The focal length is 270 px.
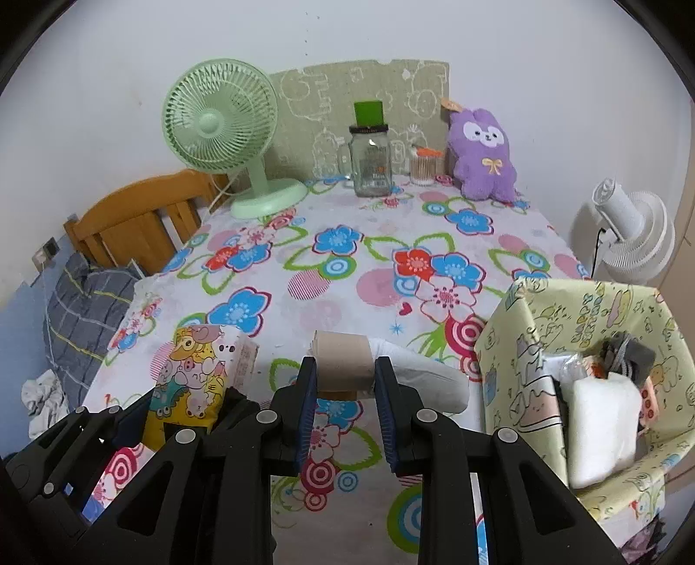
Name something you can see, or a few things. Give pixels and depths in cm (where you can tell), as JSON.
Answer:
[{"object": "white fan", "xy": [630, 235]}, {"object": "brown paper band", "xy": [343, 361]}, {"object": "pale yellow printed fabric bin", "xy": [565, 339], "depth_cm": 16.9}]

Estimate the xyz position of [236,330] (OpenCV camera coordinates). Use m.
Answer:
(-0.053, 0.016, 0.124)

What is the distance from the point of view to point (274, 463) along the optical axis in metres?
0.065

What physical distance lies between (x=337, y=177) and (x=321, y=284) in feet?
1.274

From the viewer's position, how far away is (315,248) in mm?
379

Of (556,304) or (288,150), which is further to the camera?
(288,150)

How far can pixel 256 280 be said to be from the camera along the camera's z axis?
0.344 meters

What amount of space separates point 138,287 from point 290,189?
0.499m

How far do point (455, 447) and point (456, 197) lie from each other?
0.499 meters

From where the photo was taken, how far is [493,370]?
16.4 centimetres

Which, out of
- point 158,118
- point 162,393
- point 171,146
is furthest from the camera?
point 158,118

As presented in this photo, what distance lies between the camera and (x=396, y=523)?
13.4 cm

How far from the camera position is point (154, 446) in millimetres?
91

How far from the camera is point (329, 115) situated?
497 millimetres

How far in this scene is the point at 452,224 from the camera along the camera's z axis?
389 mm

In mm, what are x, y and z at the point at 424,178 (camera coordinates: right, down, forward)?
(166, -252, 509)

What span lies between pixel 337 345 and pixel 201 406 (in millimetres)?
70

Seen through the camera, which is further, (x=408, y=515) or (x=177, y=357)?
(x=408, y=515)
